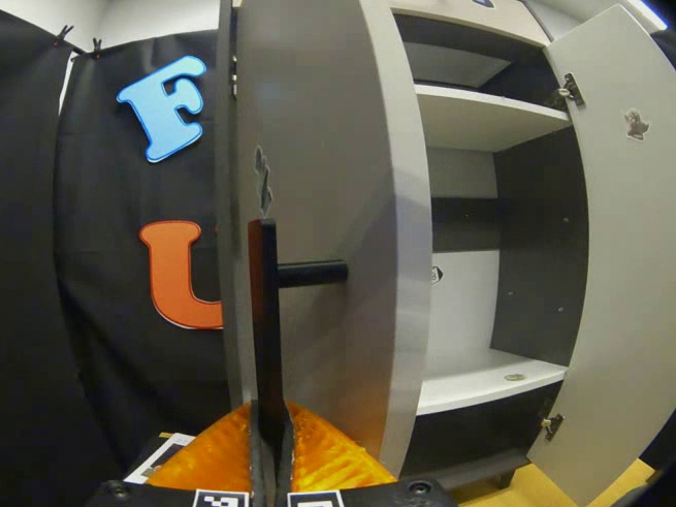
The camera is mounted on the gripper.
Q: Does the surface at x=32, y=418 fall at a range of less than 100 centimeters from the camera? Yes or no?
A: Yes.
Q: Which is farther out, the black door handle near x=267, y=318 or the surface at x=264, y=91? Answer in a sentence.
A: Of the black door handle near x=267, y=318 and the surface at x=264, y=91, the more remote from the camera is the surface at x=264, y=91.
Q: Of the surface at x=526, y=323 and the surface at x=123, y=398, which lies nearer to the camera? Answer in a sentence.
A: Comparing the surface at x=526, y=323 with the surface at x=123, y=398, the nearer to the camera is the surface at x=526, y=323.
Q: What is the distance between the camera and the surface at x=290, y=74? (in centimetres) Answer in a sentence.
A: From the viewpoint of this photo, the surface at x=290, y=74 is 16.8 centimeters away.
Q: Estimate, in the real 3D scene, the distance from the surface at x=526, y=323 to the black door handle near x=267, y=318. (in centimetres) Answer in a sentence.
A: The surface at x=526, y=323 and the black door handle near x=267, y=318 sit about 53.6 centimeters from each other.
